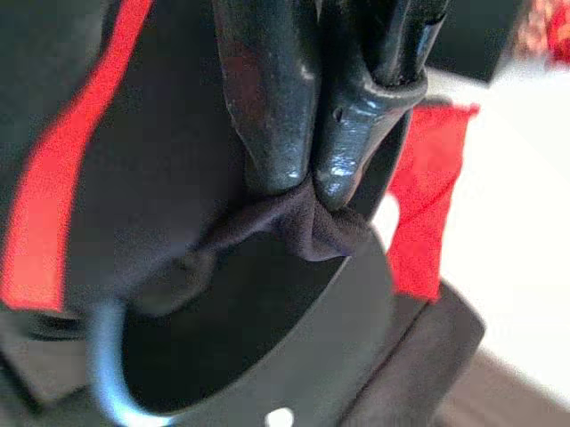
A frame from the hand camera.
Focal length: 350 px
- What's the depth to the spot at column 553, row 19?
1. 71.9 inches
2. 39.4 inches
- 2.
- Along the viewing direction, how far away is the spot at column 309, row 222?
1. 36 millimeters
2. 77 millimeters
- 2.
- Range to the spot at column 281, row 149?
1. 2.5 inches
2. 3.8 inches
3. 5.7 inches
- 1.
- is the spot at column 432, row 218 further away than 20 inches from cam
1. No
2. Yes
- 2.
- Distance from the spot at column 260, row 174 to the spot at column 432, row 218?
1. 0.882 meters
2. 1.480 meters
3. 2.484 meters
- 1.
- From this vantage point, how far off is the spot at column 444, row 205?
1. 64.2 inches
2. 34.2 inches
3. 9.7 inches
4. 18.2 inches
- 2.
